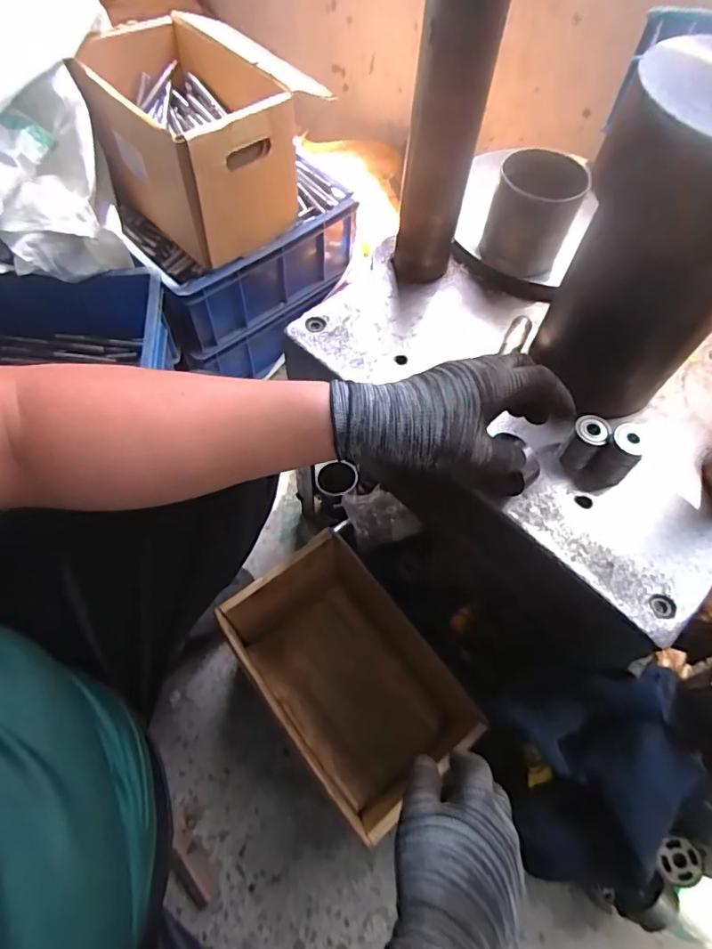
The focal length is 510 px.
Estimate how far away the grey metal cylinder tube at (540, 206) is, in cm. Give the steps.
Endpoints: (554, 150), (516, 279)
True size ~ 14.5 cm
Apparent size = sqrt((554 - 516)**2 + (279 - 150)**2) = 134 px
Depth = focal length * true size / apparent size = 510 * 14.5 / 134 = 55.2 cm
